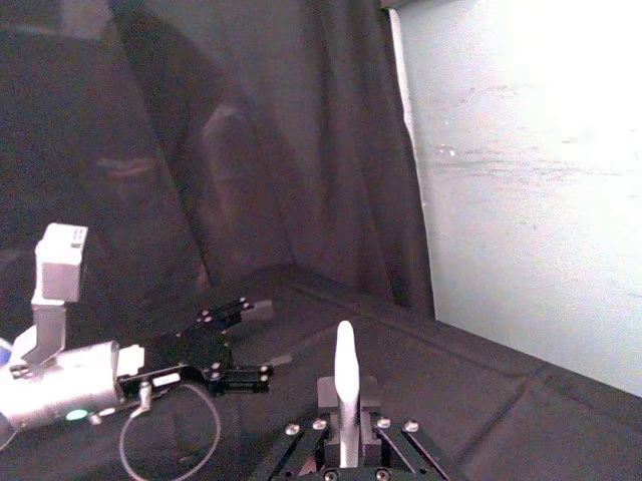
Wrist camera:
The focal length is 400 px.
Is it the case that the surface at (150, 447) lies farther from the camera than the spoon located at (343, 385)? Yes.
Would you say the surface at (198, 450) sits under 200 mm away from the camera? No.
How much further from the lens than the surface at (456, 449) is the surface at (357, 159), in millimeters? No need to be exact. Leave out the unit. 498
camera to the surface at (24, 23) distance pls
(Unit: millimeters) No need to be exact. Leave out the unit. 604
